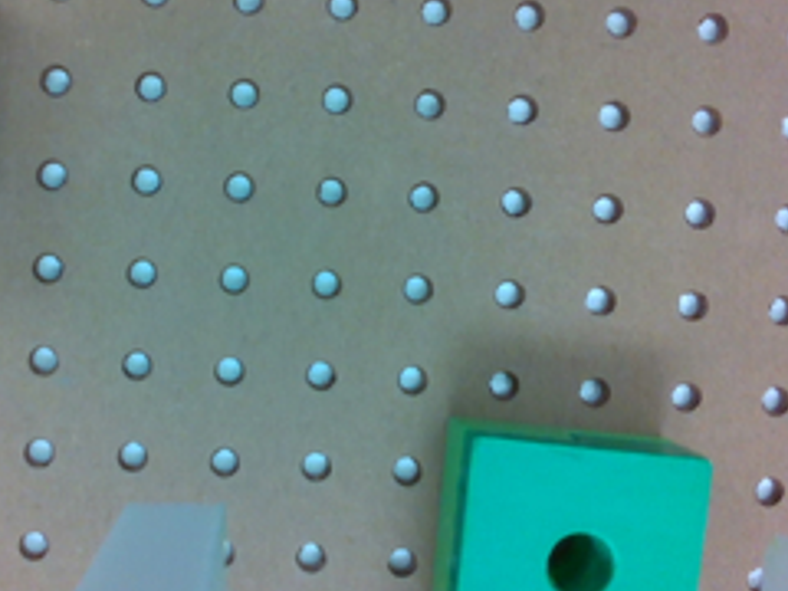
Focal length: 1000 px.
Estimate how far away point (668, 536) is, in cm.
25.0
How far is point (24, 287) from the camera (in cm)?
27.4
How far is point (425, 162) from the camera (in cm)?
27.5
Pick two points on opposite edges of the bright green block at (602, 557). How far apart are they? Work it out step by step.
Actual span ≈ 6.5 cm
Endpoints: (436, 543), (701, 566)
Apparent span = sqrt((701 - 436)^2 + (566 - 543)^2) = 266 px
